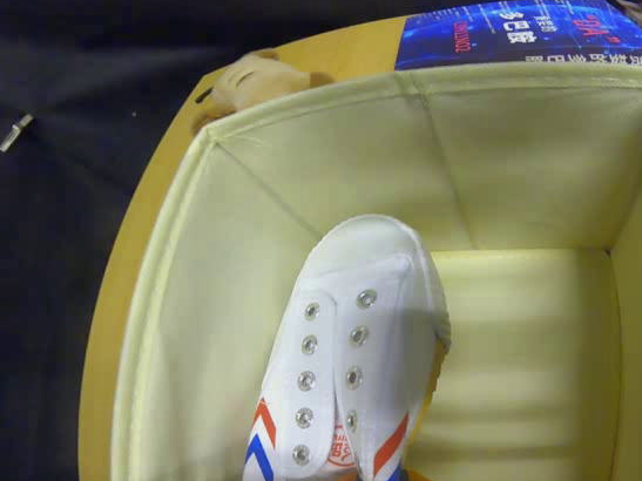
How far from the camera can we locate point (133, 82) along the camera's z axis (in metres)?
0.759

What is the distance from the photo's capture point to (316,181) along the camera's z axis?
20.4 centimetres

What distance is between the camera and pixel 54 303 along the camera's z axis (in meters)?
0.724

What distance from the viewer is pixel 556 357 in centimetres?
19.8

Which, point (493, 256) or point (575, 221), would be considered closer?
point (575, 221)

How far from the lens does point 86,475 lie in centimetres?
33.8

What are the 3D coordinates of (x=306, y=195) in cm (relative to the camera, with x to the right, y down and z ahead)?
(-0.8, -3.0, 21.8)

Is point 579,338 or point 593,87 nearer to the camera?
point 593,87

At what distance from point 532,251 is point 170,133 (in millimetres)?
630

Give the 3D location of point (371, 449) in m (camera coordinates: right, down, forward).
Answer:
(0.015, 0.080, 0.110)

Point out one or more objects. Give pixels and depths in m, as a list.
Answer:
- white shoe [351,352]: 0.139 m

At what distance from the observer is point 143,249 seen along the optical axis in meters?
0.492

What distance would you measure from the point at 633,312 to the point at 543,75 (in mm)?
161

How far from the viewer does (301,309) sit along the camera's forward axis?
0.164 meters

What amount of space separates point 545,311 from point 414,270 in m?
0.136

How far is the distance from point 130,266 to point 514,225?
1.538ft

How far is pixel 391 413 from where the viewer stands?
11.7cm

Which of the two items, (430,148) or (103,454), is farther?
(103,454)
